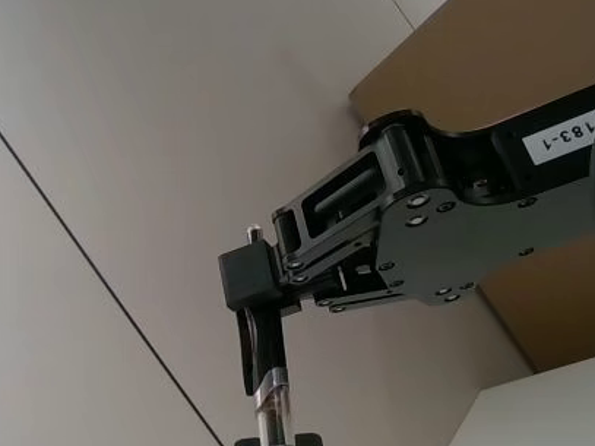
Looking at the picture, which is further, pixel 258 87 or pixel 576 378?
pixel 258 87

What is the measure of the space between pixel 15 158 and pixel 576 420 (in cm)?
70.0

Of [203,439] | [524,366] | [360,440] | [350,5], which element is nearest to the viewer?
[203,439]

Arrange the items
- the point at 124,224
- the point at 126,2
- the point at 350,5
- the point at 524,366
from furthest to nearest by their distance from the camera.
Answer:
the point at 350,5, the point at 524,366, the point at 126,2, the point at 124,224

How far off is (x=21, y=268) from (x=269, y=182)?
370mm

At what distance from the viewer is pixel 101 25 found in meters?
0.734

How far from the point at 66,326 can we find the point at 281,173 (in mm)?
395

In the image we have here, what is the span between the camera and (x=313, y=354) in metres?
0.726

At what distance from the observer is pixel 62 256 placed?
57.9cm

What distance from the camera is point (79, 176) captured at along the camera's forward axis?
24.82 inches

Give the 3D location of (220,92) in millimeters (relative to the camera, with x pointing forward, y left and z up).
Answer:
(818, 110, 182)

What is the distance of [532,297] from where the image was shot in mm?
944

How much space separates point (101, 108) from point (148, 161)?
3.26 inches

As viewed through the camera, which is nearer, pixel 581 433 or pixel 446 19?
pixel 581 433

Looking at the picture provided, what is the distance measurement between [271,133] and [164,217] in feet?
0.795

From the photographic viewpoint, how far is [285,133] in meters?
0.870

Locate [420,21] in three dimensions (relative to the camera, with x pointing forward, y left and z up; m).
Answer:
(1.236, -0.251, 0.415)

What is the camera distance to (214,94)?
81.0 centimetres

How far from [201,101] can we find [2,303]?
389mm

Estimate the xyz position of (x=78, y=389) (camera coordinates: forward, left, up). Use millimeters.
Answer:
(524, 209, -158)

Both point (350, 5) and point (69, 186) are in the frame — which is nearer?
point (69, 186)

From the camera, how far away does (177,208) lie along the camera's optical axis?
0.697 metres

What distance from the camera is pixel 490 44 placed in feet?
2.768
